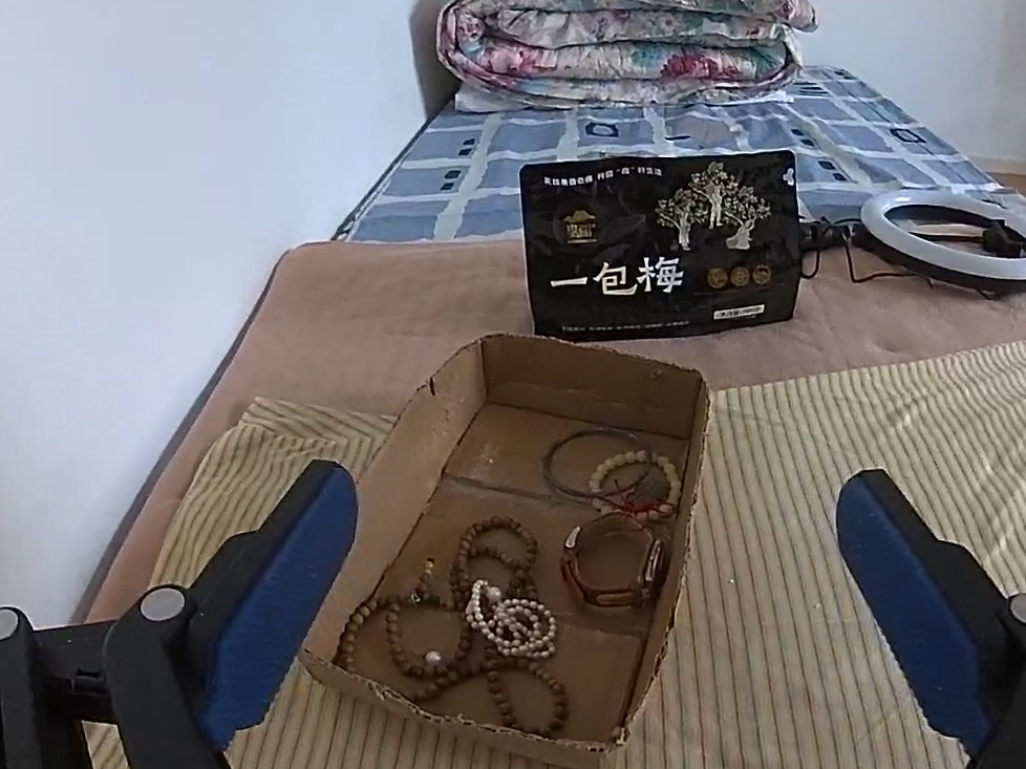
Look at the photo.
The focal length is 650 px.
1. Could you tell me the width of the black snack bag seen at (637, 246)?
About 0.151 metres.
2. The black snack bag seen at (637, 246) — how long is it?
I make the black snack bag seen at (637, 246) about 0.235 metres.
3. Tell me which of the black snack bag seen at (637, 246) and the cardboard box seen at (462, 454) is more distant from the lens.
The black snack bag is farther.
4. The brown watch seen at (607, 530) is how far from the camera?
The depth is 0.366 metres.
